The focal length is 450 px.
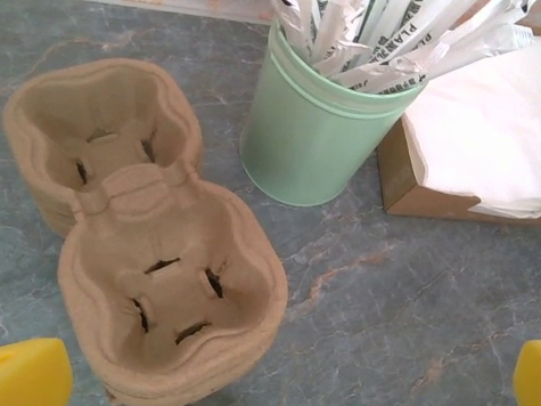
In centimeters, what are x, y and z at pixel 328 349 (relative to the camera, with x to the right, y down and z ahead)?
(4.5, 11.2, 34.3)

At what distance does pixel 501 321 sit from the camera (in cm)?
38.2

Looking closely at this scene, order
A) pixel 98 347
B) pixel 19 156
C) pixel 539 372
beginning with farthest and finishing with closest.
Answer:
pixel 19 156
pixel 98 347
pixel 539 372

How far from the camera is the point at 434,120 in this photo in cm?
39.1

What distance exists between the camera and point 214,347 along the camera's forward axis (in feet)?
0.703

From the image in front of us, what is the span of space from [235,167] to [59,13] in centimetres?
22.3

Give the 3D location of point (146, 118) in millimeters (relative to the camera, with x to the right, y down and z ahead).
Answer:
(-85, -59, 310)

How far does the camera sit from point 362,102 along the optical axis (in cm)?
25.3

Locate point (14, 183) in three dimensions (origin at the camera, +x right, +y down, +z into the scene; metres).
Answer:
(-0.196, -0.015, 0.347)

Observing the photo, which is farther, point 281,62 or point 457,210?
point 457,210

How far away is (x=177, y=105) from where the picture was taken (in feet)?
0.947

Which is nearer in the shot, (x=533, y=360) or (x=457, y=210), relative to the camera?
(x=533, y=360)

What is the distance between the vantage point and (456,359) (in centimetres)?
36.0

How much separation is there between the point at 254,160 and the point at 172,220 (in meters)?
0.125

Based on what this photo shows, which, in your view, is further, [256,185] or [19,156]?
[256,185]

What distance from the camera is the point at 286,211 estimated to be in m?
0.383

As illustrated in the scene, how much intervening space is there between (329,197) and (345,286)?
0.253 ft

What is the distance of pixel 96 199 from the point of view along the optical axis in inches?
9.81

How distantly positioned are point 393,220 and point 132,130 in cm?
23.4

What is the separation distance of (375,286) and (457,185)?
0.108 metres

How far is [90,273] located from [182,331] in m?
0.060

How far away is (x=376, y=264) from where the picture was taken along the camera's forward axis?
14.96 inches

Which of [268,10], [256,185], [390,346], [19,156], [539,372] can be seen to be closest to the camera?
[539,372]
